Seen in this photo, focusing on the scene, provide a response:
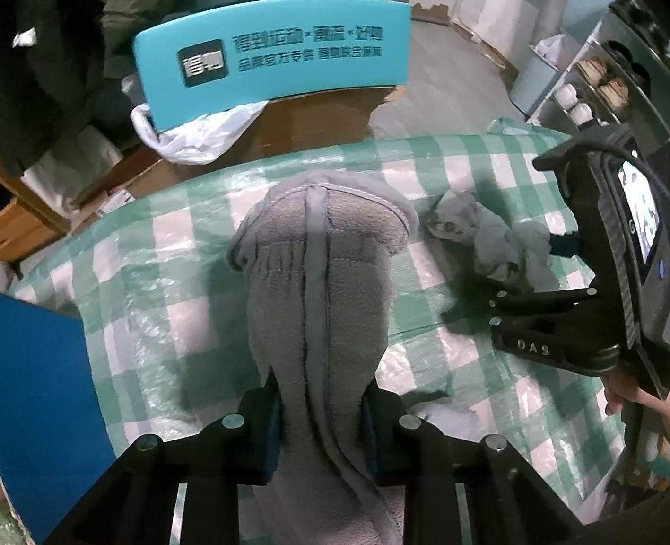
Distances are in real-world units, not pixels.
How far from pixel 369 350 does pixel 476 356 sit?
5.79 inches

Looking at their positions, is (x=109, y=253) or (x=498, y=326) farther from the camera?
(x=109, y=253)

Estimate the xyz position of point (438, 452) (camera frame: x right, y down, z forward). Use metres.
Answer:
(0.027, 0.044, 0.059)

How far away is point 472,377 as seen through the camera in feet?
0.64

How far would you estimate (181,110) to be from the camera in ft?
0.87

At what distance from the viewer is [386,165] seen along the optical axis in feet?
0.72

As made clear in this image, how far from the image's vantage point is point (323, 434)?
0.275 feet

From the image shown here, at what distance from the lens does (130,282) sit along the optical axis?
0.16 meters

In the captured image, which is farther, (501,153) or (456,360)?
(501,153)

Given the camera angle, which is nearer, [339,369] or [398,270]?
[339,369]

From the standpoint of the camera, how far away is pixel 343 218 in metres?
0.11

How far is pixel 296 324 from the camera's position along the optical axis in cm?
9.6

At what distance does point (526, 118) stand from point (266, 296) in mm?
1321

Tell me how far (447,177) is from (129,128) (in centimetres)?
69.2

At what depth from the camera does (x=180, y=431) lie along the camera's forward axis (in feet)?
0.47

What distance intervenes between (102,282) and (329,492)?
0.20 metres

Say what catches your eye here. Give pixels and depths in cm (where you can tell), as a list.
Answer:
- green checked tablecloth (141, 266): 16.8 cm
- blue board (27, 375)
- grey fleece garment (320, 266): 10.2 cm

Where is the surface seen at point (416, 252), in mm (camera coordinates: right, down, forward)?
(62, -16, 215)
